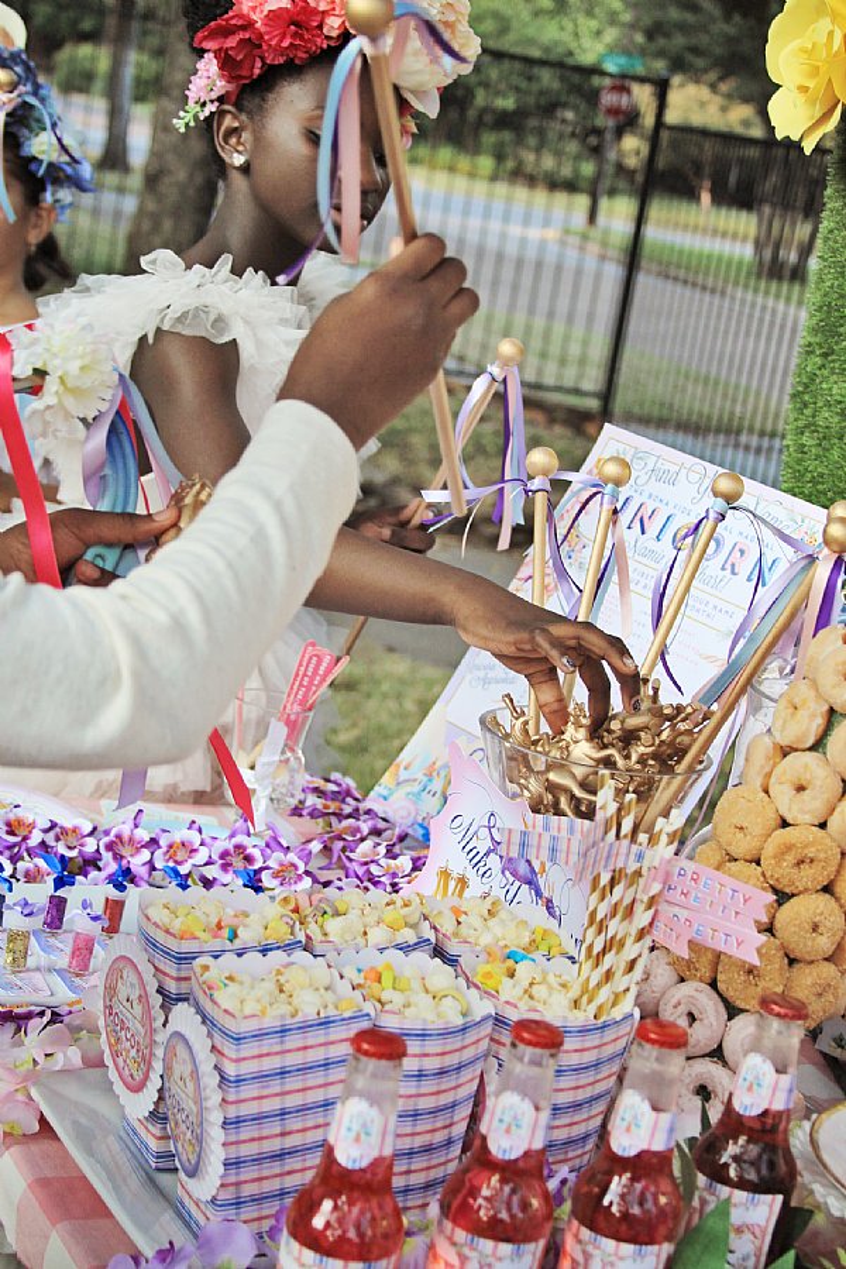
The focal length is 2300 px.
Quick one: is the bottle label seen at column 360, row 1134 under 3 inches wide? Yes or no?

Yes.

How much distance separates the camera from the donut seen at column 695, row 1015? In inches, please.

Approximately 59.6 inches.

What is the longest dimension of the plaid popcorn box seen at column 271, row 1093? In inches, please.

My estimate is 5.9 inches.

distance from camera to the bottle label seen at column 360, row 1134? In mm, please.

1086 millimeters.

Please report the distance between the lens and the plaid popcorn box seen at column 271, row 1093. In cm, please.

It's roughly 125.1 centimeters from the lens.

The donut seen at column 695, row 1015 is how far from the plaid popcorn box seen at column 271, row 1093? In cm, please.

Roughly 37.2 centimeters in a straight line.

